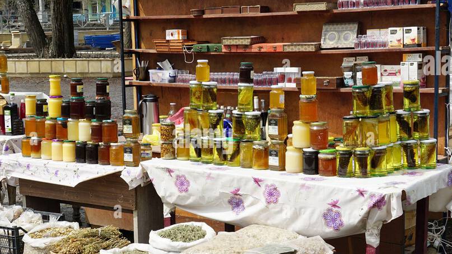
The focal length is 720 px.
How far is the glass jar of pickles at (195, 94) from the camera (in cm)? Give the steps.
Edge pixels: (195, 80), (195, 108)
Actual size ≈ 21.6 cm
Apparent size = 108 - 80 = 28 px
Depth = focal length · actual size / apparent size = 720 · 21.6 / 28 = 555.4 cm
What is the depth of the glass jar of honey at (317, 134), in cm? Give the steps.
Edge pixels: (319, 121), (319, 150)
Actual size ≈ 19.1 cm
Apparent size = 150 - 121 = 29 px
Depth = focal length · actual size / apparent size = 720 · 19.1 / 29 = 474.2 cm
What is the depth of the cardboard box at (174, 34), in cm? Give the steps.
Edge pixels: (165, 34), (187, 34)
Actual size ≈ 25.2 cm
Apparent size = 187 - 165 = 22 px
Depth = focal length · actual size / apparent size = 720 · 25.2 / 22 = 824.7 cm
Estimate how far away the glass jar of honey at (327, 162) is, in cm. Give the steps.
Edge pixels: (327, 149), (327, 176)
Actual size ≈ 17.8 cm
Apparent size = 176 - 149 = 27 px
Depth = focal length · actual size / apparent size = 720 · 17.8 / 27 = 474.7 cm
